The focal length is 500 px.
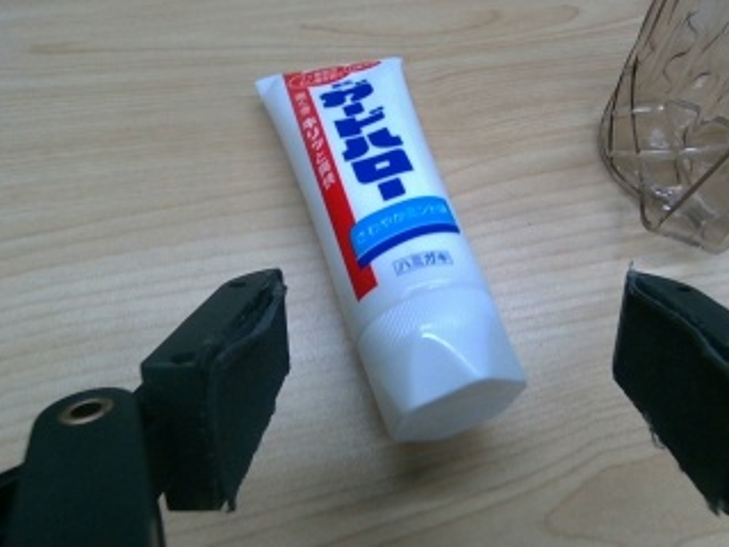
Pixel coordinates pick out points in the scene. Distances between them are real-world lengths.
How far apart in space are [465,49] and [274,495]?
203 mm

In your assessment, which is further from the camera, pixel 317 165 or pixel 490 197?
pixel 490 197

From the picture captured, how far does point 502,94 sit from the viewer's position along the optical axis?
0.213 metres

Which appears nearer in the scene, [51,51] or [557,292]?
[557,292]

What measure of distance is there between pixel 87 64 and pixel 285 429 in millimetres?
186

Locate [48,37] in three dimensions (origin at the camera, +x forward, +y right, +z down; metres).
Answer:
(0.235, -0.142, -0.106)

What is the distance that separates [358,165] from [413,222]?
30mm

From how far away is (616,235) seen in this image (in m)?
0.174

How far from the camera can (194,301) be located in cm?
16.5

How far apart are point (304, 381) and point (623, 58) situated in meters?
0.210

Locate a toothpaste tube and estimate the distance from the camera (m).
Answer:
(397, 245), 0.129 m

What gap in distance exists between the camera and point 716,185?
0.137 meters

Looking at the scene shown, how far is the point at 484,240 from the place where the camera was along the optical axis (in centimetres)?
17.4

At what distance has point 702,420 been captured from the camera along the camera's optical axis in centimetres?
7.0

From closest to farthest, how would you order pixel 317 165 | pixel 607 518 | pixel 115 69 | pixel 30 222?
pixel 607 518, pixel 317 165, pixel 30 222, pixel 115 69

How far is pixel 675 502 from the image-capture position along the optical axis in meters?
0.130

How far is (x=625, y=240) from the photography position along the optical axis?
17.3 centimetres

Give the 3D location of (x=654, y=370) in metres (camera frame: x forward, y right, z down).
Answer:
(0.082, 0.051, 0.017)
